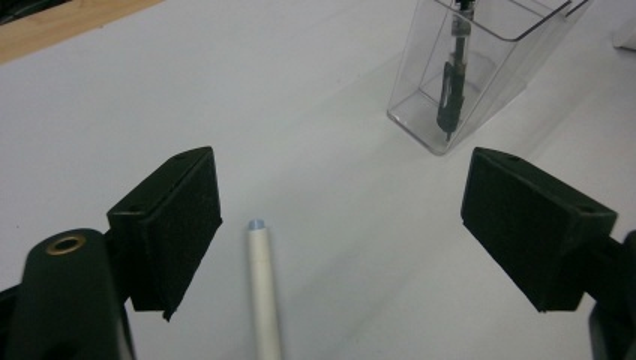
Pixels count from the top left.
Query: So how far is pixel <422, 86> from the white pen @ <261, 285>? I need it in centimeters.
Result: 17 centimetres
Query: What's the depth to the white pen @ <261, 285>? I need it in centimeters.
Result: 19 centimetres
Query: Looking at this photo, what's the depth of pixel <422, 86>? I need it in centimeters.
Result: 22 centimetres
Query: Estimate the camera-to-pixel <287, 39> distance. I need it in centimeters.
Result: 32 centimetres
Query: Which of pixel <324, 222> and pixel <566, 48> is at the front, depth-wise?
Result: pixel <324, 222>
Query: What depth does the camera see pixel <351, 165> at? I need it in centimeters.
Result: 24 centimetres
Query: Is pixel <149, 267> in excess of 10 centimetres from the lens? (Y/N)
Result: N
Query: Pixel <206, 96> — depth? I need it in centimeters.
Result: 28 centimetres
